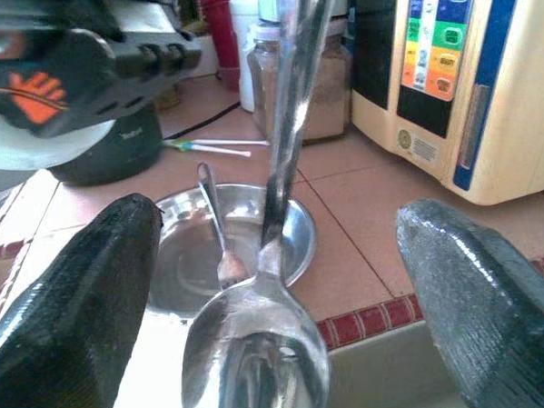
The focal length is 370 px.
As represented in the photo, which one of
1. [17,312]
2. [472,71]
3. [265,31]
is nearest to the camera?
[17,312]

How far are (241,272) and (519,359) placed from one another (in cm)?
24.9

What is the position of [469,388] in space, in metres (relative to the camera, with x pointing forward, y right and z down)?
(0.068, 0.037, 0.035)

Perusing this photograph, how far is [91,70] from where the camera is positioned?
0.07m

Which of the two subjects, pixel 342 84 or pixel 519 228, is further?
pixel 342 84

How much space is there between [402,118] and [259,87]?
0.618ft

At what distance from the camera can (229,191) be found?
34.7 centimetres

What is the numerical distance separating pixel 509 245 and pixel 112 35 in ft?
0.29

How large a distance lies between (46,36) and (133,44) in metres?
0.01

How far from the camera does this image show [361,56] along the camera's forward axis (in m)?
0.42

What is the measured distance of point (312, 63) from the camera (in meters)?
0.08

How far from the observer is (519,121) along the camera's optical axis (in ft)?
0.89

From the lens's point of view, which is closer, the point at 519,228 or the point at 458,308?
the point at 458,308

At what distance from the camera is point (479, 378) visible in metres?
0.07

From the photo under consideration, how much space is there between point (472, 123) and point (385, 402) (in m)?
0.24

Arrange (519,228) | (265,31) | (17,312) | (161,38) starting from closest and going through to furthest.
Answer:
(17,312) → (161,38) → (519,228) → (265,31)

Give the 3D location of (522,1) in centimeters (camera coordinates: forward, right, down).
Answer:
(22.8, 16.0, -12.9)

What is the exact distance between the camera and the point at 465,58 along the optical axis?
0.910 feet

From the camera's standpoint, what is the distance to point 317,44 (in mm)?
80

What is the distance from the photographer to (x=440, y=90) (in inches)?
12.18

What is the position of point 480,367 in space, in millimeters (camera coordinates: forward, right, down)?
(66, 38, 30)

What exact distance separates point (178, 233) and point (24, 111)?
0.27m

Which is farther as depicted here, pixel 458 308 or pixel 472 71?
pixel 472 71
